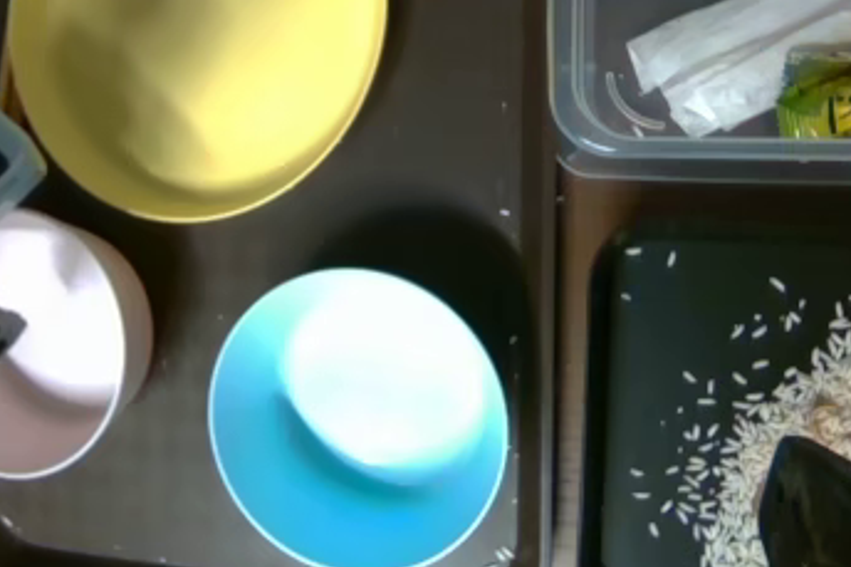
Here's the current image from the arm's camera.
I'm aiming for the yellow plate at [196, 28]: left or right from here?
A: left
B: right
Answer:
A
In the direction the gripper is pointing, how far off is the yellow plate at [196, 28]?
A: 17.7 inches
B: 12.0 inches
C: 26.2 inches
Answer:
B
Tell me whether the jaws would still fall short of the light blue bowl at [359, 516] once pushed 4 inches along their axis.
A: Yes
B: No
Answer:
A
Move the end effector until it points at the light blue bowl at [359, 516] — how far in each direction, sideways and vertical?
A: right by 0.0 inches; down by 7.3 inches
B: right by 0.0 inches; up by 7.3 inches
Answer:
A
